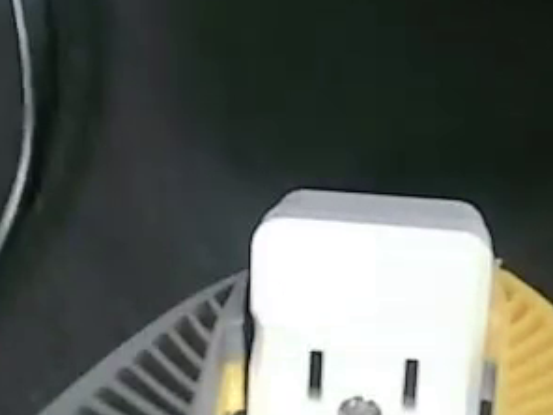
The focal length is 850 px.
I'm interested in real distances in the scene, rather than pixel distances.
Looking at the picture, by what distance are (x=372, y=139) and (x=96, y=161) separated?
0.043 m

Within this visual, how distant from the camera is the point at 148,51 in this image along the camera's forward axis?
126 mm

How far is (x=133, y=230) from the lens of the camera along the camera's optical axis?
0.139m

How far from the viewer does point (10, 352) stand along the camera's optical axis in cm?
15.1

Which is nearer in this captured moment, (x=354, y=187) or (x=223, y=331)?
(x=223, y=331)

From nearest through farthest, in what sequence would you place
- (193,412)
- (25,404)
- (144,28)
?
1. (193,412)
2. (144,28)
3. (25,404)

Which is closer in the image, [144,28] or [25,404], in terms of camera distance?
[144,28]

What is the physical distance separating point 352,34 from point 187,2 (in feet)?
0.079

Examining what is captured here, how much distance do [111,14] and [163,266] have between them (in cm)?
4.2

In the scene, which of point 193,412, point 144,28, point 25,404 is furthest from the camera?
point 25,404

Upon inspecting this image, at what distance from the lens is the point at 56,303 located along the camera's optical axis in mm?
146

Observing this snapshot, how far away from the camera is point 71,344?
150 millimetres

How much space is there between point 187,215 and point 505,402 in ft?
0.196

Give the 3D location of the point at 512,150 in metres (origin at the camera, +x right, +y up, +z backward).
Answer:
(0.036, 0.009, -0.127)

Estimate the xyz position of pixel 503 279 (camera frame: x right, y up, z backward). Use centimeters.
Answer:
(3.2, -1.0, -11.9)

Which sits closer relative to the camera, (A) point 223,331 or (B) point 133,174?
(A) point 223,331

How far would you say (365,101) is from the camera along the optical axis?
0.414 ft

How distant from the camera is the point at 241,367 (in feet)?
0.367

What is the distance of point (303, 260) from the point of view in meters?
0.113

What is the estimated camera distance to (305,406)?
119mm

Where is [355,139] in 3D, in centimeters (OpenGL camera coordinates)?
(1.2, 1.0, -12.9)

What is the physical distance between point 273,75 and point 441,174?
0.030 meters

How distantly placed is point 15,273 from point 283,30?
2.41 inches
